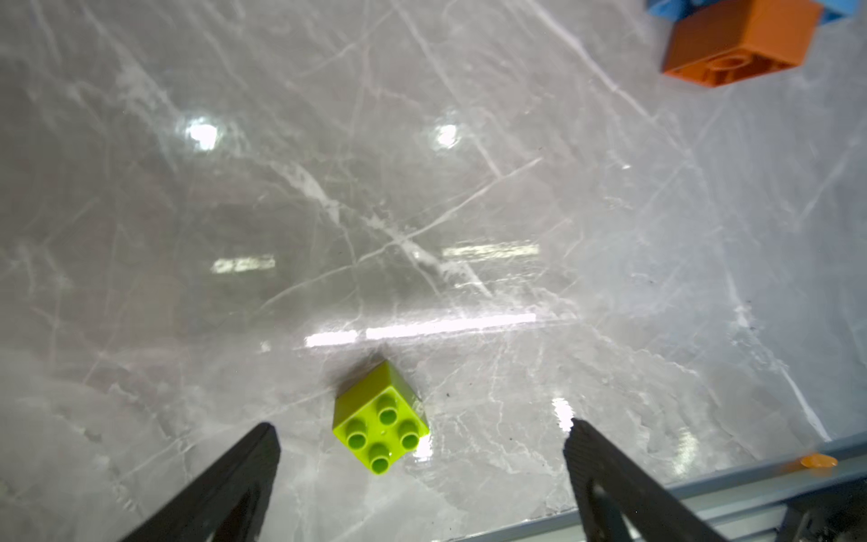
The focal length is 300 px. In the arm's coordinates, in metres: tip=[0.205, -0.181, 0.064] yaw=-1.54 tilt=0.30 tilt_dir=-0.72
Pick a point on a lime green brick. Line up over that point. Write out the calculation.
Lime green brick: pixel (380, 422)
Where the gripper would land: (400, 349)
Offset right in the image ≈ -0.012 m
Offset up in the image ≈ -0.018 m
Image right, in the arm's axes = (cos(yaw), sin(yaw)) = (cos(-1.54), sin(-1.54)) = (0.031, -1.000)
Image up, in the arm's axes = (-sin(yaw), cos(yaw)) = (1.000, 0.031)
Move = offset right * image right + offset up * image up = -0.012 * (0.031, -1.000) + (-0.018) * (1.000, 0.031) = (-0.018, 0.011) m
New position = tip + move = (0.205, -0.181) + (-0.018, 0.011) = (0.187, -0.170) m
Distance to move = sqrt((-0.018)^2 + 0.011^2) = 0.021 m
Lined up before the move (within 0.02 m)? 0.021 >= 0.02, so no
